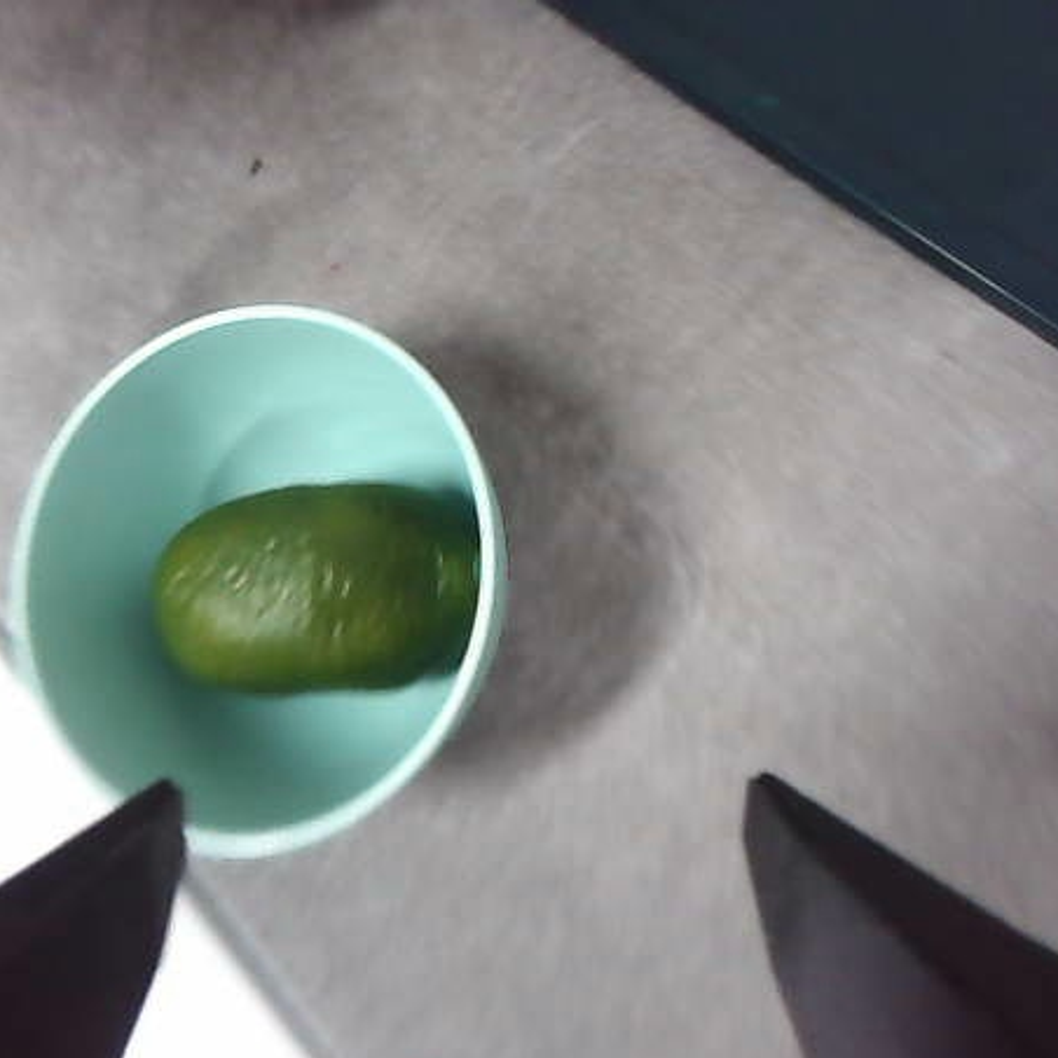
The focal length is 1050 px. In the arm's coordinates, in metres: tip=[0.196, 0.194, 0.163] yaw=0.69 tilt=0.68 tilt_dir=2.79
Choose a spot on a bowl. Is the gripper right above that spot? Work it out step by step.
Bowl: at (272, 396)
Going straight down, the gripper lands at: (678, 794)
Error right in the picture ≈ -0.093 m
Error up in the picture ≈ 0.098 m
Picture right, in the arm's axes = (cos(yaw), sin(yaw)) = (cos(0.69), sin(0.69)) = (0.771, 0.637)
Picture up, in the arm's axes = (-sin(yaw), cos(yaw)) = (-0.637, 0.771)
Move = error right * picture right + error up * picture up = -0.093 * (0.771, 0.637) + 0.098 * (-0.637, 0.771) = (-0.134, 0.016) m
Goal = tip + move = (0.196, 0.194) + (-0.134, 0.016) = (0.062, 0.210) m
Distance to move = sqrt((-0.134)^2 + 0.016^2) = 0.135 m
Lined up (within 0.02 m)? 0.135 >= 0.02, so no
